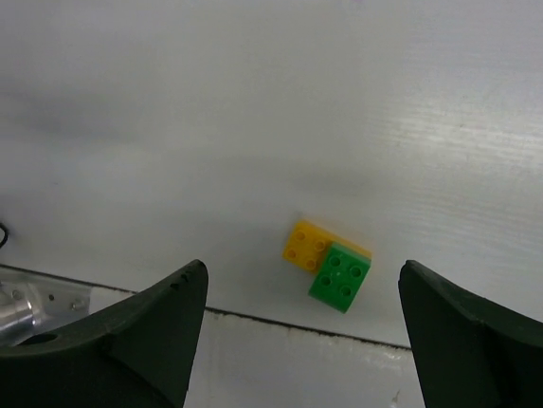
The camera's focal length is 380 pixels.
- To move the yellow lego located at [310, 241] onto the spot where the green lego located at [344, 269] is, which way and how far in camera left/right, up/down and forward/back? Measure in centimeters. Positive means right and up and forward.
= (2.4, -1.9, -1.5)
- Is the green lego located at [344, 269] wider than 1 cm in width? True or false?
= true
